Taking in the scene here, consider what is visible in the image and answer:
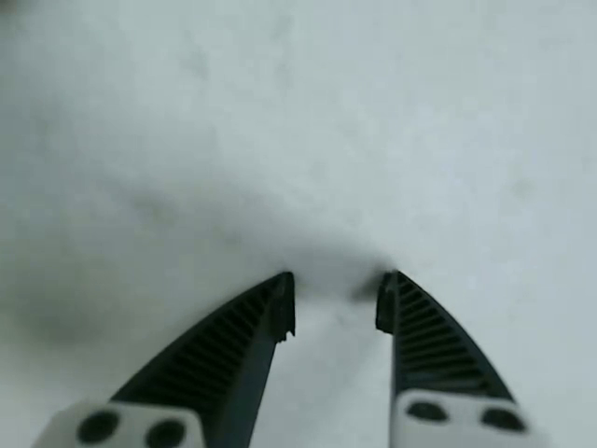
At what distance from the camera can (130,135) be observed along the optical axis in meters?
0.133

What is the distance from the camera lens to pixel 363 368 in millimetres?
169

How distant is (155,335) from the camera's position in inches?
6.31

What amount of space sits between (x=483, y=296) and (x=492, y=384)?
8.2 cm

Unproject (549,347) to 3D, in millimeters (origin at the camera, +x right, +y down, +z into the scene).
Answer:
(97, 49, 169)

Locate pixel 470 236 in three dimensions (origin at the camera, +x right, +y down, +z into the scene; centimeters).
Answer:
(5.7, 0.4, 14.9)

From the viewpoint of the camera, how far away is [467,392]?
80 mm

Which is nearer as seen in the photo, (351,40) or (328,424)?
(351,40)

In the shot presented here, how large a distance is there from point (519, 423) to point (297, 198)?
9.4 cm

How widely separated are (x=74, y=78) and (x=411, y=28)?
0.333ft

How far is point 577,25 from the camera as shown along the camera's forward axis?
0.124 m

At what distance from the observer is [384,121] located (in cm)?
13.4

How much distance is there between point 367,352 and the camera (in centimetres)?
16.6

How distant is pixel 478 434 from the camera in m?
0.068

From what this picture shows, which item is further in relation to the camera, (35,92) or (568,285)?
(568,285)

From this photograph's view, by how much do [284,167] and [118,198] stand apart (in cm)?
5.6

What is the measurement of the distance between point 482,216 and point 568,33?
6.1 centimetres

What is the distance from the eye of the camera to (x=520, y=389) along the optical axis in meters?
0.177

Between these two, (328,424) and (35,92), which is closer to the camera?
(35,92)

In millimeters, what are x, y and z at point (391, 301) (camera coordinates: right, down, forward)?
(24, 23, 122)

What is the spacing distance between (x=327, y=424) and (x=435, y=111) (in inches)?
5.21
